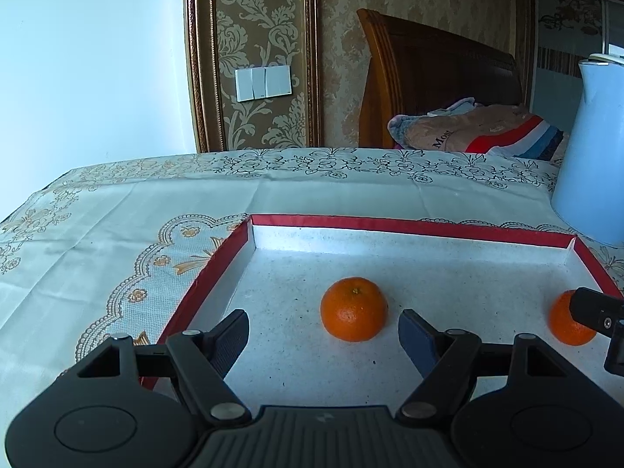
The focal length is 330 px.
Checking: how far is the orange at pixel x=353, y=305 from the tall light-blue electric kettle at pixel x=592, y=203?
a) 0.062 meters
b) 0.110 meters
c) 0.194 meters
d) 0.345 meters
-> d) 0.345 meters
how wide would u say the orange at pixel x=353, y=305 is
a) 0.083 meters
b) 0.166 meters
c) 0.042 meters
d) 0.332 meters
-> c) 0.042 meters
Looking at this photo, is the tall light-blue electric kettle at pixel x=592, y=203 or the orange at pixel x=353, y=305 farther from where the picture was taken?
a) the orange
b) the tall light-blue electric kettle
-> b) the tall light-blue electric kettle
